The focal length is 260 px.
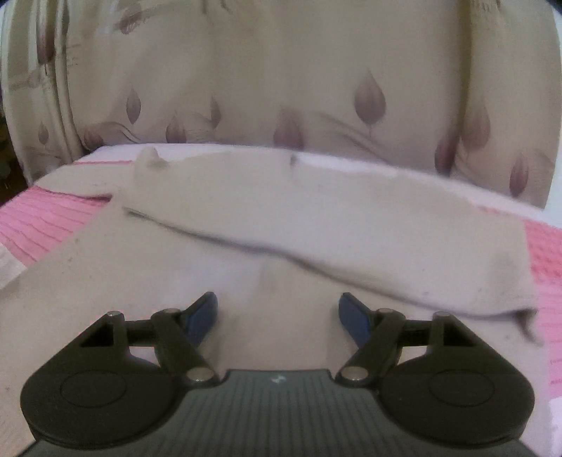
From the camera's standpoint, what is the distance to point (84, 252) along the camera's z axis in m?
0.183

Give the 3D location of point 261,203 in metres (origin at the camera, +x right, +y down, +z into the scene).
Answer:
(-0.023, -0.035, 0.258)

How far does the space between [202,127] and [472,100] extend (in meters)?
0.501

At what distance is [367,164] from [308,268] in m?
0.280

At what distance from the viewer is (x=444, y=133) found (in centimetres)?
35.7

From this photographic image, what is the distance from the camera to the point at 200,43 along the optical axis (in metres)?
0.386

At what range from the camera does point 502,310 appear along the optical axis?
13.5 cm

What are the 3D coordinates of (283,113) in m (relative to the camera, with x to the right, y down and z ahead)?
(-0.002, -0.221, 0.431)

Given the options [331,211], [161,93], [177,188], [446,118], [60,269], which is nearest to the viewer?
[60,269]

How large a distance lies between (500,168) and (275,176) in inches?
15.41

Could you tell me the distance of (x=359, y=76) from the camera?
0.360 m

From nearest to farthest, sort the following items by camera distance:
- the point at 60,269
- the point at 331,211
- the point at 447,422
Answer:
the point at 447,422 < the point at 60,269 < the point at 331,211

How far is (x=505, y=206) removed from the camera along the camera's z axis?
0.318 metres

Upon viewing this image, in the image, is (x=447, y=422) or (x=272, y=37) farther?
(x=272, y=37)

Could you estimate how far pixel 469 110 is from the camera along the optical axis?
299 millimetres

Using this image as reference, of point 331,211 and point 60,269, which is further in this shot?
point 331,211

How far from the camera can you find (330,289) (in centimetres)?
16.6

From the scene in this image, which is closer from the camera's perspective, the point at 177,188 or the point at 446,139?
the point at 177,188

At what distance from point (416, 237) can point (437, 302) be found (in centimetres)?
7.6

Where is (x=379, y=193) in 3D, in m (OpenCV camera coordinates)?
(0.109, -0.052, 0.285)

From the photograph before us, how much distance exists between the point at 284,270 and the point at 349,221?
8.7 centimetres

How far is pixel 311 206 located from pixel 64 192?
0.385 meters

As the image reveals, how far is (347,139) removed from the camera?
0.424 m
